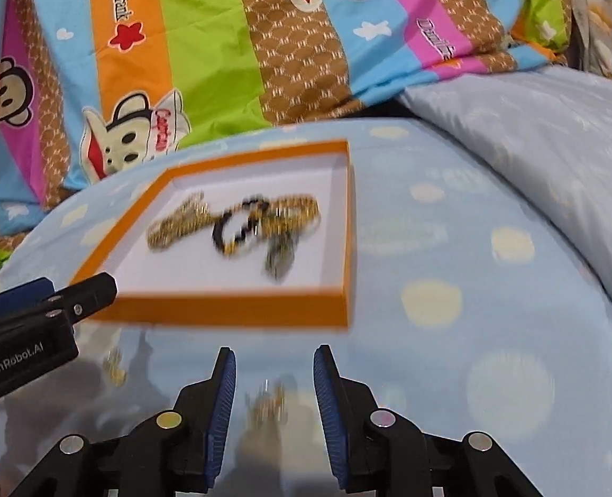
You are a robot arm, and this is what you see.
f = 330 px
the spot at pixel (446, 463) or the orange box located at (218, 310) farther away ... orange box located at (218, 310)
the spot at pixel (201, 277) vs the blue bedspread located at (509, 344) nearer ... blue bedspread located at (509, 344)
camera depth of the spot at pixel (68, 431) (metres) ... 0.138
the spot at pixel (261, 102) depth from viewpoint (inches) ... 18.7
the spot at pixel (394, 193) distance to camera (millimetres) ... 275
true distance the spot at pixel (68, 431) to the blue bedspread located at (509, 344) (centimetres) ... 26.3
